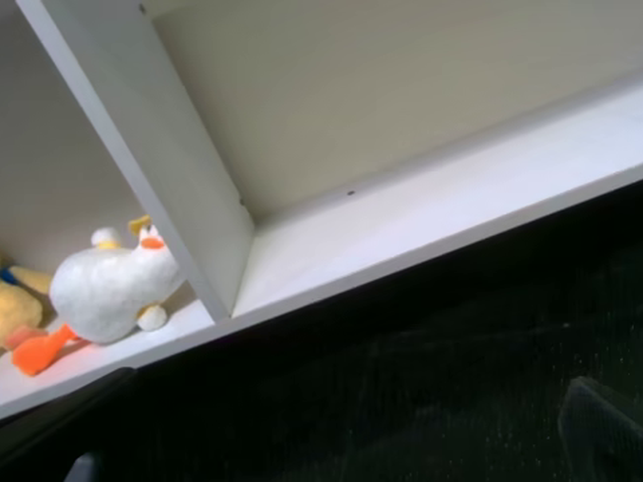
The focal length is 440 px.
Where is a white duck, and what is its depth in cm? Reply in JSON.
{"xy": [113, 280], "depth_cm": 33.9}
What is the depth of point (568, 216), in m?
0.430
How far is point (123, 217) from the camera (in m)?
0.451
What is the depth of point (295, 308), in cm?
31.6
